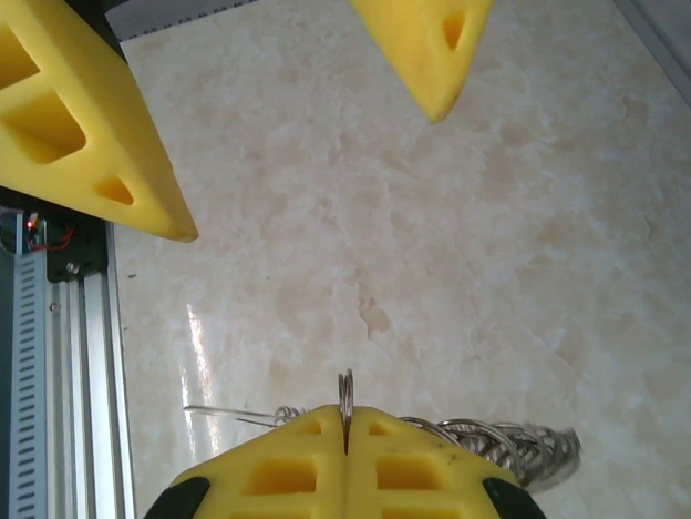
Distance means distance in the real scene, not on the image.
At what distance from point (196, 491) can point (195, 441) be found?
0.42 metres

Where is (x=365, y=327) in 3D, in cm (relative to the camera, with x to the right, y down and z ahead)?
(2.2, 7.2, 45.8)

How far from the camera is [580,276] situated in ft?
1.48

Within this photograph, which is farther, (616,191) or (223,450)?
(616,191)

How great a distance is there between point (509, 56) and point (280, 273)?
1.335 ft

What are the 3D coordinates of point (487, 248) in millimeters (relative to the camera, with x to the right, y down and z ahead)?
(155, -11, 474)

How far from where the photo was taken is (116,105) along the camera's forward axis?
89mm

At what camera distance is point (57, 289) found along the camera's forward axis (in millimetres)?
516

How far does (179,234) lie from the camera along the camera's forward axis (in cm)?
8.8

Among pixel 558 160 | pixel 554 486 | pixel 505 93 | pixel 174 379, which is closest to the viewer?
pixel 554 486

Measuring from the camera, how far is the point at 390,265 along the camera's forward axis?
48.0cm

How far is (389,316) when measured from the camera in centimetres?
46.0

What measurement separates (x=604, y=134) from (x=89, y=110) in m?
0.57

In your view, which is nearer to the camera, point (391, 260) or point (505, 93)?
point (391, 260)

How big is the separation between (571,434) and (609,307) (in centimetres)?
13.2

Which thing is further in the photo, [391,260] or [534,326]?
[391,260]

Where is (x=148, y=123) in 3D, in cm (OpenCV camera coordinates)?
(-5.0, -3.4, 11.0)

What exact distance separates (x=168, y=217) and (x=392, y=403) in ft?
1.26

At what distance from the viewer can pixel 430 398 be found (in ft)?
1.40

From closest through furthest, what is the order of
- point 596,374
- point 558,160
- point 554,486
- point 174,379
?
point 554,486
point 596,374
point 174,379
point 558,160

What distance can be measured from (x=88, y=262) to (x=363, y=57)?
43.8cm

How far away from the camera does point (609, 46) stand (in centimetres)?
55.3

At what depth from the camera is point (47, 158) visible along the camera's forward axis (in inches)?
3.16
